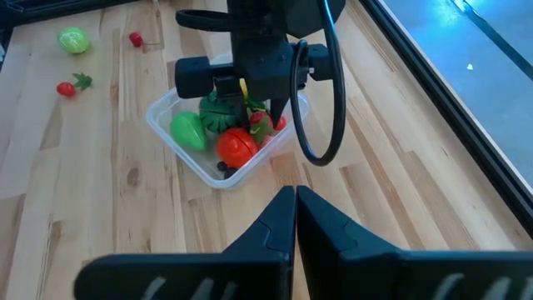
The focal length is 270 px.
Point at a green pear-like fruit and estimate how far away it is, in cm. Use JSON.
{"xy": [187, 129], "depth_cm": 37.6}
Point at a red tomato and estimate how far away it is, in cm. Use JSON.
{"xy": [236, 144], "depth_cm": 35.0}
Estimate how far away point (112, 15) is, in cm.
56.6
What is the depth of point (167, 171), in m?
0.39
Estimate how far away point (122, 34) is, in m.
0.54
